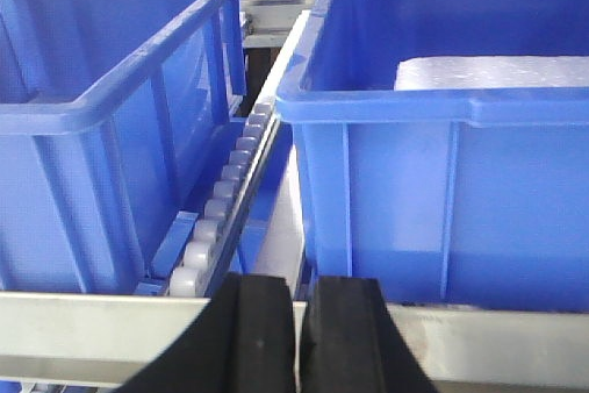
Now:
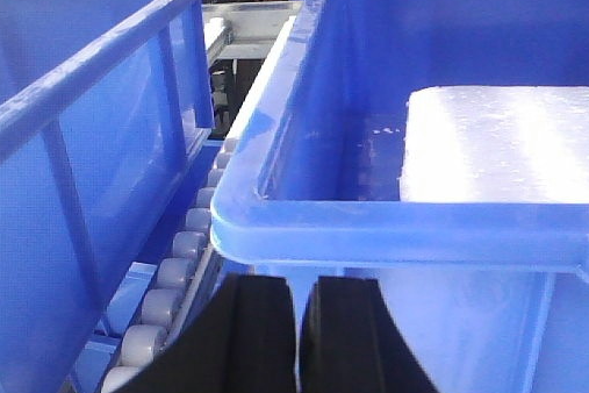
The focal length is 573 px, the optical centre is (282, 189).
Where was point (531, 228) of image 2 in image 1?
[443, 98]
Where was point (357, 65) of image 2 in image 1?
[359, 45]
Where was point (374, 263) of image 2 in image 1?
[363, 120]
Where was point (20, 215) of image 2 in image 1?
[140, 126]
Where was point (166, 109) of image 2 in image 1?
[214, 75]
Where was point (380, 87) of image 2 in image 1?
[378, 62]
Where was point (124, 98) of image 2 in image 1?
[190, 61]
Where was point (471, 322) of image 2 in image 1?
[419, 167]
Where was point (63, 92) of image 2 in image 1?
[163, 48]
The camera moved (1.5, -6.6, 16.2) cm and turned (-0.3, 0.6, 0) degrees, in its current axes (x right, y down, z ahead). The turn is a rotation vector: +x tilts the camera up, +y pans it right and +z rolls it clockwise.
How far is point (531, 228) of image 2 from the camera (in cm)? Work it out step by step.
In image 1: (443, 98)
Lens distortion: small
With the camera's turn undone = (443, 98) rotated by (0.3, -0.6, 0) degrees = (437, 95)
Shift in y = 95 - 228 = -133 px
Pixels from centre = 95 - 189 = -94 px
Depth = (focal length * move down - pixels from centre * move ahead) / shift = (573 * (-6.6) - (-94) * 16.2) / (-133) = (-3781.8 - (-1522.8)) / (-133) = -2259 / (-133) = 17.0 cm
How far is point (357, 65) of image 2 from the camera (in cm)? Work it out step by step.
In image 1: (359, 45)
Lens distortion: small
With the camera's turn undone = (359, 45) rotated by (0.3, -0.6, 0) degrees = (353, 42)
Shift in y = 42 - 65 = -23 px
Pixels from centre = 42 - 189 = -147 px
Depth = (focal length * move down - pixels from centre * move ahead) / shift = (573 * (-6.6) - (-147) * 16.2) / (-23) = (-3781.8 - (-2381.4)) / (-23) = -1400.4 / (-23) = 60.9 cm
